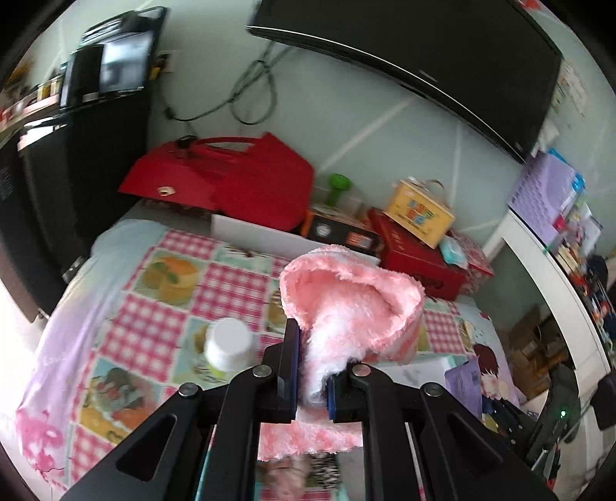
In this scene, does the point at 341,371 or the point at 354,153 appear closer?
the point at 341,371

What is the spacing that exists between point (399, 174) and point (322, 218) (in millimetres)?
398

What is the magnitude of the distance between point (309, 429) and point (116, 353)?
313 millimetres

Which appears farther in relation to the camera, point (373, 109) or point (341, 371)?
point (373, 109)

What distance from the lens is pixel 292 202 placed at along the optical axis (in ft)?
1.679

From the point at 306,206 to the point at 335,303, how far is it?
46.3 cm

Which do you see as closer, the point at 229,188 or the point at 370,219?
the point at 229,188

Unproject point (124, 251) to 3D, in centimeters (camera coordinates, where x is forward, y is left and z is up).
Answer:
(36.8, 36.2, 2.7)

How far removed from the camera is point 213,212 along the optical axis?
50.1cm

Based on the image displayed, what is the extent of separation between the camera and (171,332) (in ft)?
1.017

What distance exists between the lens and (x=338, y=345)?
0.281 feet

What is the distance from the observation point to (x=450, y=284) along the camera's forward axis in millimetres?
660

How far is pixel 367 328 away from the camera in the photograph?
0.091 metres

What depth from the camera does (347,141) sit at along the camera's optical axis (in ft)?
2.139

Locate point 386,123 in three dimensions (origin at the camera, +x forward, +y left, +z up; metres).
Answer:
(0.602, -0.244, 0.432)

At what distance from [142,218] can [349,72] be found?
2.404 feet

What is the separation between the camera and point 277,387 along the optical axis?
72 mm
